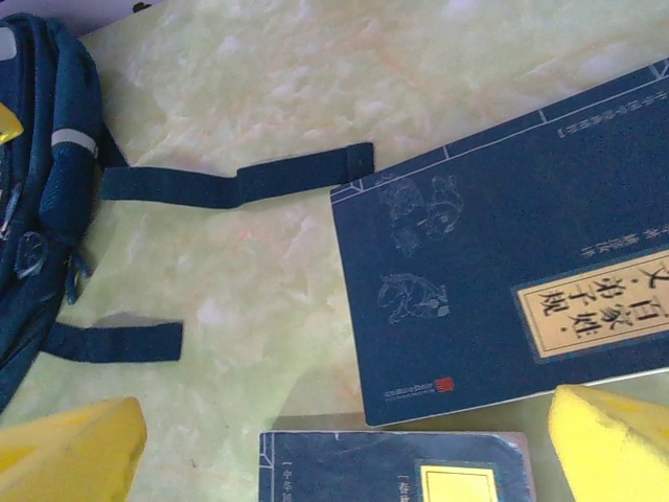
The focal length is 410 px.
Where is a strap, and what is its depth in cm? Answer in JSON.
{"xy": [138, 344], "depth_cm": 27.8}
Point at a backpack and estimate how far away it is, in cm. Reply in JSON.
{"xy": [49, 83], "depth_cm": 32.9}
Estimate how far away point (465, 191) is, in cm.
20.4
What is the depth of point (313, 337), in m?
0.226
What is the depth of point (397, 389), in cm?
18.3
